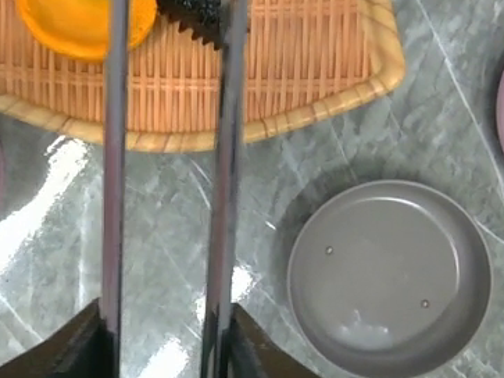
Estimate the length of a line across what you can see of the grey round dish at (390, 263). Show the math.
Physical size ≈ 11.1 cm
Opposite edges: (288, 280), (492, 280)
Size in the image = 492 − 288 = 204 px
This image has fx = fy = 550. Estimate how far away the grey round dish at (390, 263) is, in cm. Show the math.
Distance from the camera = focal length × physical size / size in the image = 550 × 11.1 / 204 = 29.9 cm
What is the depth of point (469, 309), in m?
0.31
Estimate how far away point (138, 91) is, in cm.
28.3
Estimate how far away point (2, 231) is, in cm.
30.5
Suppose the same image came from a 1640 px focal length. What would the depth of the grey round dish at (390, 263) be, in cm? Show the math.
Distance from the camera = focal length × physical size / size in the image = 1640 × 11.1 / 204 = 89.2 cm
